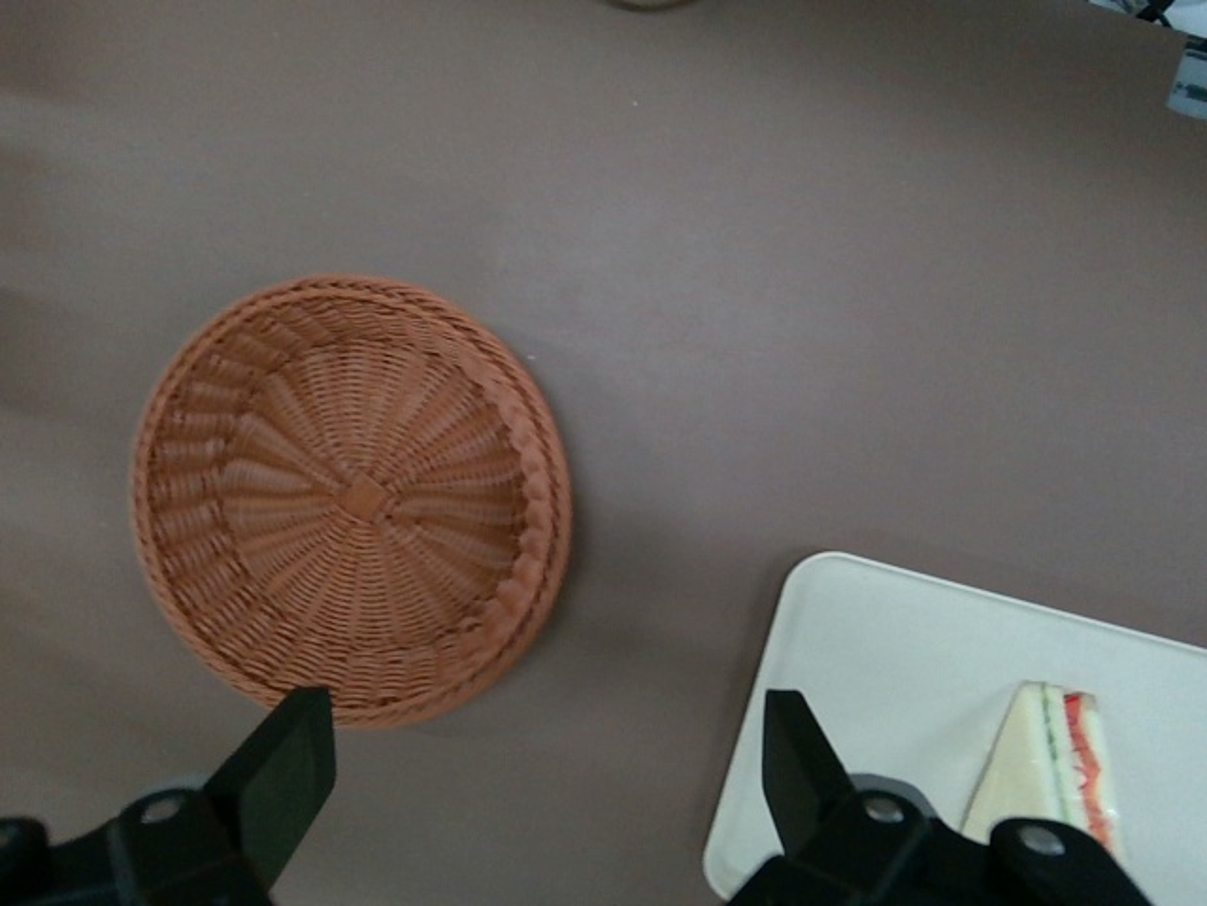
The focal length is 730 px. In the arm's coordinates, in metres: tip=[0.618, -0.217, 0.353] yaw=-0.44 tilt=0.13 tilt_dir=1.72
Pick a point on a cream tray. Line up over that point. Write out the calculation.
Cream tray: pixel (887, 699)
Going straight down, the gripper lands at: (624, 508)
Offset right in the picture ≈ 0.181 m
Offset up in the picture ≈ -0.136 m
Picture right, in the arm's axes = (cos(yaw), sin(yaw)) = (cos(-0.44), sin(-0.44)) = (0.905, -0.426)
Picture up, in the arm's axes = (-sin(yaw), cos(yaw)) = (0.426, 0.905)
Move = offset right × picture right + offset up × picture up = 0.181 × (0.905, -0.426) + (-0.136) × (0.426, 0.905) = (0.106, -0.200) m
Goal = tip + move = (0.618, -0.217) + (0.106, -0.200) = (0.724, -0.417) m
Distance to move = √(0.106² + (-0.200)²) = 0.226 m
Lined up before moving (within 0.02 m)? 0.226 ≥ 0.02, so no
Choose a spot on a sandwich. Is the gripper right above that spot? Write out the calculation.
Sandwich: pixel (1057, 754)
Going straight down, the gripper lands at: (624, 508)
Offset right in the picture ≈ 0.278 m
Offset up in the picture ≈ -0.159 m
Picture right, in the arm's axes = (cos(yaw), sin(yaw)) = (cos(-0.44), sin(-0.44)) = (0.905, -0.426)
Picture up, in the arm's axes = (-sin(yaw), cos(yaw)) = (0.426, 0.905)
Move = offset right × picture right + offset up × picture up = 0.278 × (0.905, -0.426) + (-0.159) × (0.426, 0.905) = (0.184, -0.262) m
Goal = tip + move = (0.618, -0.217) + (0.184, -0.262) = (0.802, -0.479) m
Distance to move = √(0.184² + (-0.262)²) = 0.320 m
Lined up (within 0.02 m)? 0.320 ≥ 0.02, so no
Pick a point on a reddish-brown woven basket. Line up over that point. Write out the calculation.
Reddish-brown woven basket: pixel (349, 499)
Going straight down, the gripper lands at: (624, 508)
Offset right in the picture ≈ -0.192 m
Offset up in the picture ≈ 0.008 m
Picture right, in the arm's axes = (cos(yaw), sin(yaw)) = (cos(-0.44), sin(-0.44)) = (0.905, -0.426)
Picture up, in the arm's axes = (-sin(yaw), cos(yaw)) = (0.426, 0.905)
Move = offset right × picture right + offset up × picture up = -0.192 × (0.905, -0.426) + 0.008 × (0.426, 0.905) = (-0.170, 0.089) m
Goal = tip + move = (0.618, -0.217) + (-0.170, 0.089) = (0.448, -0.128) m
Distance to move = √((-0.170)² + 0.089²) = 0.192 m
Lined up before moving (within 0.02 m)? 0.192 ≥ 0.02, so no
